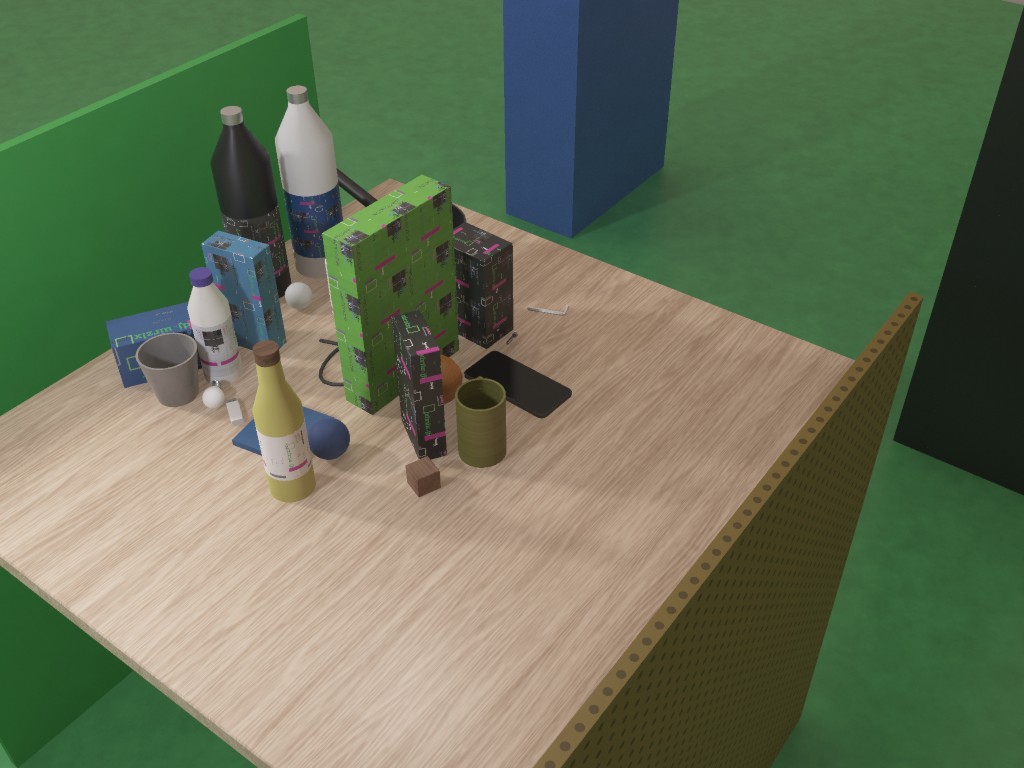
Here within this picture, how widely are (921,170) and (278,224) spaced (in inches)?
113.03

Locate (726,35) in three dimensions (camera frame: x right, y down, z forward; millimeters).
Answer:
(946, -1537, 4762)

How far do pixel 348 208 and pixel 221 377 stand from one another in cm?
50.7

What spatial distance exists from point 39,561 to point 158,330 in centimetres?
38.0

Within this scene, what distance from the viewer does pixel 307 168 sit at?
64.97 inches

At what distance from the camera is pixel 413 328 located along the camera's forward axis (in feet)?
4.51

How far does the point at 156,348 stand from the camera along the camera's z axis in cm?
154.2

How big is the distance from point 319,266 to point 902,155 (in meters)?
2.84

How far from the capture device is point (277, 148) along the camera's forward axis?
165.1 cm

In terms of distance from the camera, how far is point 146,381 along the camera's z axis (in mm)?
1579

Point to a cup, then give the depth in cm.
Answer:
[175,379], 149.9 cm

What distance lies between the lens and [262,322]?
1.58m

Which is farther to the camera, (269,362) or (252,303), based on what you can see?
(252,303)

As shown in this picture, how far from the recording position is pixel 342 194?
3745 mm

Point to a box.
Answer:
(483, 285)

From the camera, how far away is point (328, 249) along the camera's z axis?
4.511ft

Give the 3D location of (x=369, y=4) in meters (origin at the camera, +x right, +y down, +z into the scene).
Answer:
(-0.670, -1.783, 5.072)

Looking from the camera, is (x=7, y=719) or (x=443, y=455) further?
(x=7, y=719)
